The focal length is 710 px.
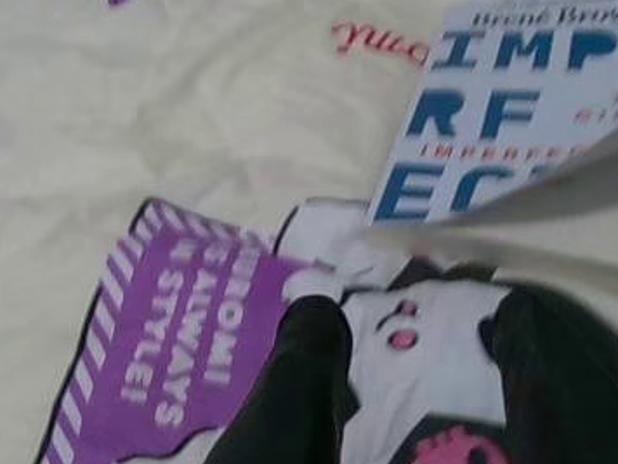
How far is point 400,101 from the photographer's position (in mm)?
372

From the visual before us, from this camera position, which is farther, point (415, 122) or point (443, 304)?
point (415, 122)

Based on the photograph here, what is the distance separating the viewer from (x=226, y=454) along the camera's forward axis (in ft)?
0.241

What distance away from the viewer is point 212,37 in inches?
17.16

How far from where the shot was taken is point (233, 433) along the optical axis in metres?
0.078

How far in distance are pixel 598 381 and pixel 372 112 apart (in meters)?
0.299

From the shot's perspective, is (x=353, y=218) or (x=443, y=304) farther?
(x=353, y=218)

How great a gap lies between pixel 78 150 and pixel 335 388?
0.997 ft

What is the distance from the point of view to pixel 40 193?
1.098 feet

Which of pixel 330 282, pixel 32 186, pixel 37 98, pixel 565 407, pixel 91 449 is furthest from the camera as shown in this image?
pixel 37 98

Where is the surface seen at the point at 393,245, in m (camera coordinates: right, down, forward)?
(0.037, 0.006, 0.304)

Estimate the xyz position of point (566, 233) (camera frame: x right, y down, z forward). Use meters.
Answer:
(0.109, 0.001, 0.293)

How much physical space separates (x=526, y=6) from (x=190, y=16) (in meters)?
0.211

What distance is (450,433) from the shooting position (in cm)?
24.8

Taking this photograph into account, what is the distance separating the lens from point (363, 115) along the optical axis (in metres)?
0.366

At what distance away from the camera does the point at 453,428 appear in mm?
249

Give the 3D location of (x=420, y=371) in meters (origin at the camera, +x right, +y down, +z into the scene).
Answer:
(0.041, 0.050, 0.255)

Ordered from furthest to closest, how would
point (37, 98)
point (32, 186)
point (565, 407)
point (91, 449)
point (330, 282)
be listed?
point (37, 98) > point (32, 186) > point (330, 282) > point (91, 449) > point (565, 407)

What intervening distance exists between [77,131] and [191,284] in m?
0.142

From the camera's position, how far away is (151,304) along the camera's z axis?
27.1 centimetres

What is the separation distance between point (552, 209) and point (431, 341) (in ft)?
0.291

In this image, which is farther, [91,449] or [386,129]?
[386,129]

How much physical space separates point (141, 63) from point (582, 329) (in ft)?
0.949
